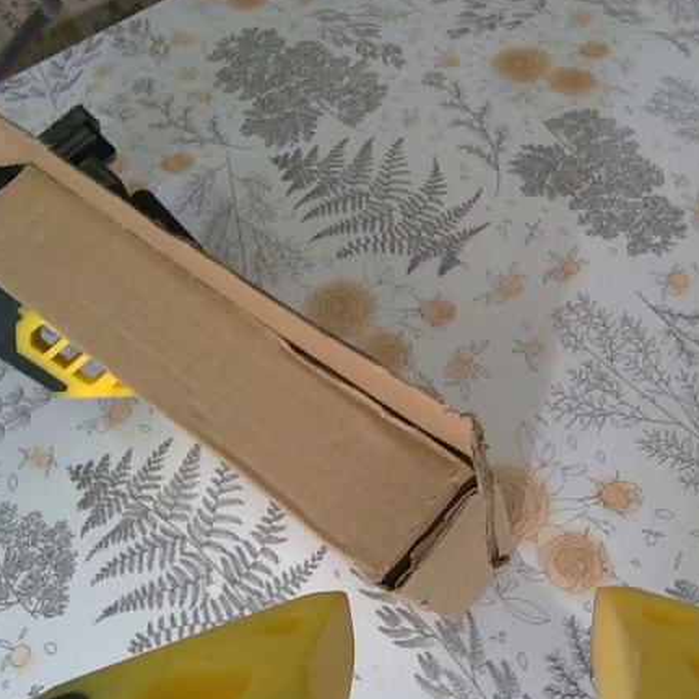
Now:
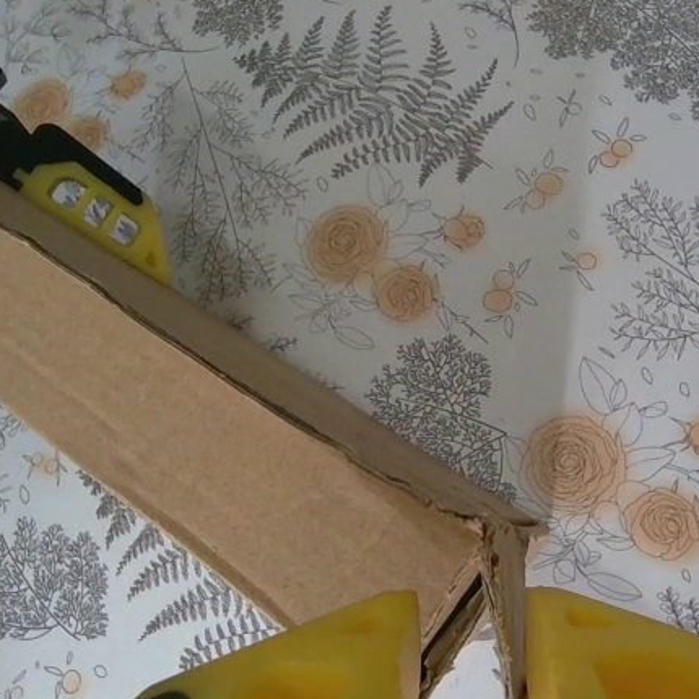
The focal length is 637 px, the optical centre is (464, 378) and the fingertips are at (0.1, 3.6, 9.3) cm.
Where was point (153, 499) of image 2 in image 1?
[217, 437]
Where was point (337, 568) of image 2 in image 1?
[351, 485]
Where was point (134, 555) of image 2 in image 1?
[105, 545]
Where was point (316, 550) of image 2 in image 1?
[336, 473]
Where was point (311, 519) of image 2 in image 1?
[334, 451]
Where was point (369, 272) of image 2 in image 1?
[356, 334]
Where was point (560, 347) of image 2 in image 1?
[504, 411]
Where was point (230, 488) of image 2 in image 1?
[276, 430]
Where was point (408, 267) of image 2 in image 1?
[389, 334]
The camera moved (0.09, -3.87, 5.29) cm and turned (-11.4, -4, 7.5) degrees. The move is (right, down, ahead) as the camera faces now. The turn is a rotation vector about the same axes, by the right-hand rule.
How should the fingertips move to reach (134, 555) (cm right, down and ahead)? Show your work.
Same point in image 1: (105, 545)
Lens distortion: small
With the camera's turn undone = (105, 545) rotated by (11.4, 4, -7.5) degrees = (188, 451)
Parallax in y = 451 - 555 = -104 px
Pixels from centre = 451 - 378 = 73 px
Depth = (focal length * move down - pixels from centre * move ahead) / parallax = (637 * (-3.87) - 73 * 5.29) / (-104) = (-2465.19 - 386.17) / (-104) = -2851.36 / (-104) = 27.4 cm
Right of the camera ~ -14.3 cm
Down from the camera ~ 7.7 cm
From the fingertips = (right, down, depth) - fingertips = (-14.3, 7.7, 27.4) - (0.1, 3.6, 9.3) = (-14.4, 4.1, 18.1) cm
Between the fingers? no
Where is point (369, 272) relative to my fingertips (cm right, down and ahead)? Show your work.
Same point in image 1: (356, 334)
Lens distortion: small
With the camera's turn undone = (356, 334) rotated by (11.4, 4, -7.5) degrees = (385, 217)
Parallax in y = 217 - 272 = -55 px
Pixels from centre = 217 - 378 = -161 px
Depth = (focal length * move down - pixels from centre * move ahead) / parallax = (637 * (-3.87) - (-161) * 5.29) / (-55) = (-2465.19 - (-851.69)) / (-55) = -1613.5 / (-55) = 29.3 cm
Right of the camera = (x - centre x) * depth / focal length = (369 - 464) * 29.3 / 637 = -4.4 cm
Down from the camera = (y - centre y) * depth / focal length = (272 - 378) * 29.3 / 637 = -4.9 cm
From the fingertips = (right, down, depth) - fingertips = (-4.4, -4.9, 29.3) - (0.1, 3.6, 9.3) = (-4.5, -8.5, 20.0) cm
Between the fingers? no
